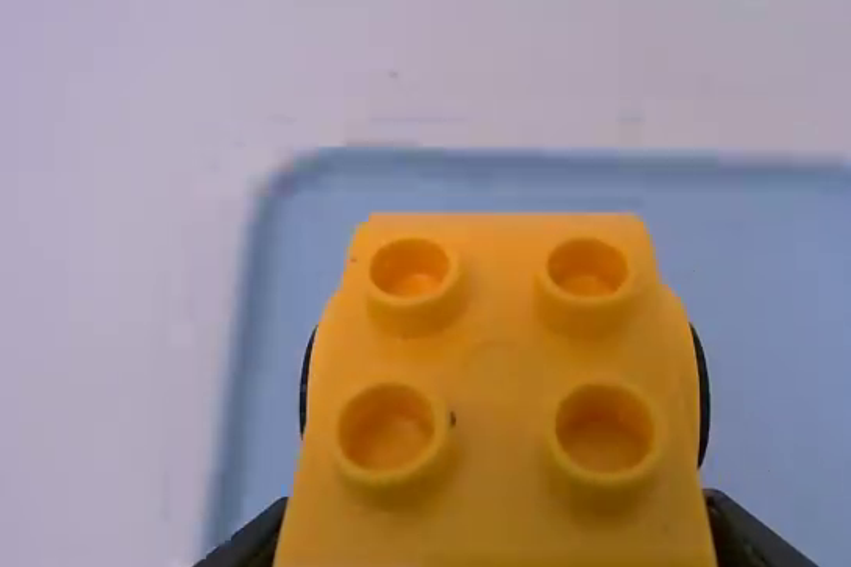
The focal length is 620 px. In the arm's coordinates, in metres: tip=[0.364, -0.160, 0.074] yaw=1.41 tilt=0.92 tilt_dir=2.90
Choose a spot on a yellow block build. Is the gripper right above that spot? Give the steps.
Yellow block build: pixel (489, 447)
Where the gripper would land: (499, 528)
Offset right in the image ≈ -0.004 m
Offset up in the image ≈ 0.005 m
Image right, in the arm's axes = (cos(yaw), sin(yaw)) = (cos(1.41), sin(1.41)) = (0.160, 0.987)
Image up, in the arm's axes = (-sin(yaw), cos(yaw)) = (-0.987, 0.160)
Move = offset right × image right + offset up × image up = -0.004 × (0.160, 0.987) + 0.005 × (-0.987, 0.160) = (-0.006, -0.003) m
Goal = tip + move = (0.364, -0.160) + (-0.006, -0.003) = (0.358, -0.163) m
Length of the move = √((-0.006)² + (-0.003)²) = 0.007 m
Lined up (within 0.02 m)? 0.007 < 0.02, so yes
